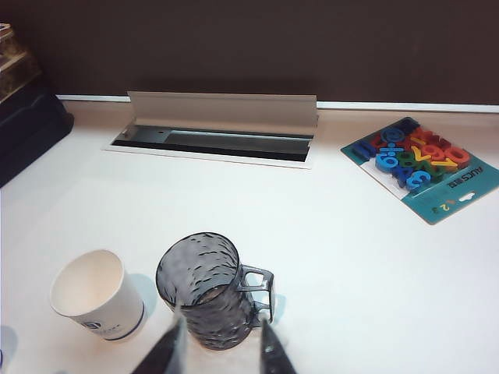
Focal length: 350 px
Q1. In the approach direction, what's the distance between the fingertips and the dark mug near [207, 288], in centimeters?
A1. 21.7

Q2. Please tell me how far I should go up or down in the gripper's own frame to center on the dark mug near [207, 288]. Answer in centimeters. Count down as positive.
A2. 22.6

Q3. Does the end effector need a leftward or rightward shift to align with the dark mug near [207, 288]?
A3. left

